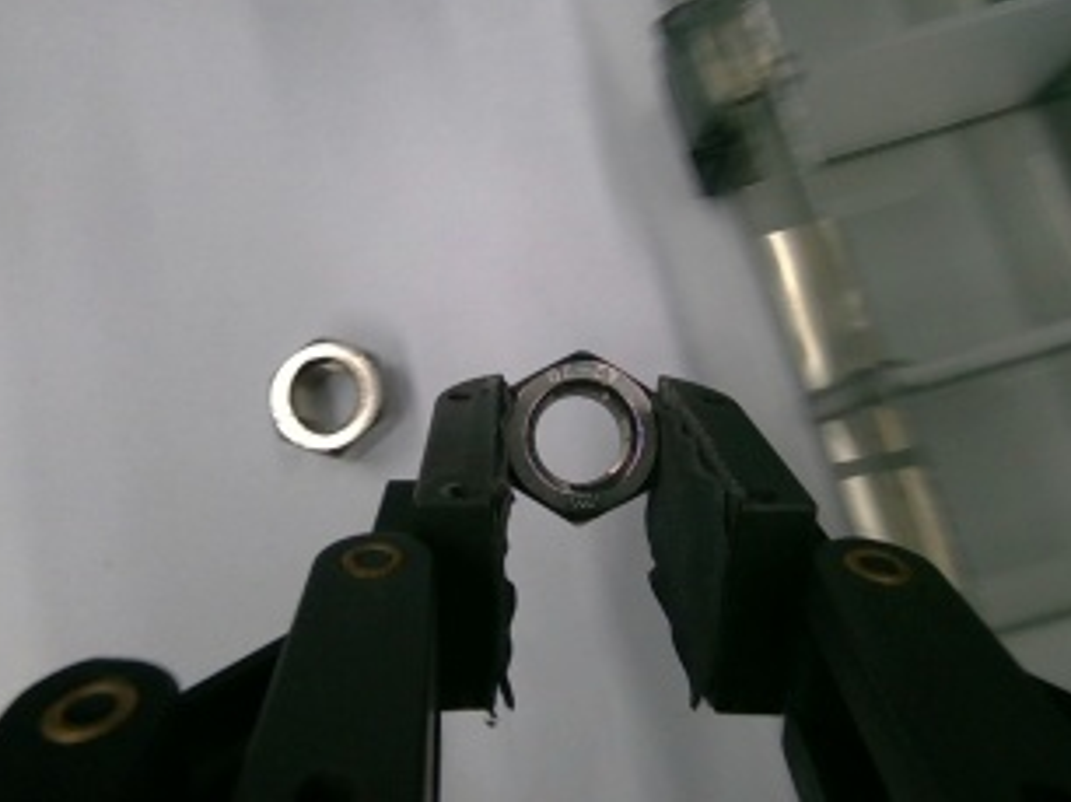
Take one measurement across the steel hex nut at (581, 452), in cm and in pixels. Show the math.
Actual span ≈ 2.1 cm
Edges: (581, 358), (581, 520)
Span in pixels = 520 − 358 = 162 px
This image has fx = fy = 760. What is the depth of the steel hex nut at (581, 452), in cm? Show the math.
Depth = focal length × actual span ÷ span in pixels = 760 × 2.1 ÷ 162 = 9.9 cm
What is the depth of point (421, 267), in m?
0.157
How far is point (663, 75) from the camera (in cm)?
16.0
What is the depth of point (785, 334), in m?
0.148
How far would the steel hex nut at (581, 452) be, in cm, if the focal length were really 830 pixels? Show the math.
Depth = focal length × actual span ÷ span in pixels = 830 × 2.1 ÷ 162 = 10.8 cm
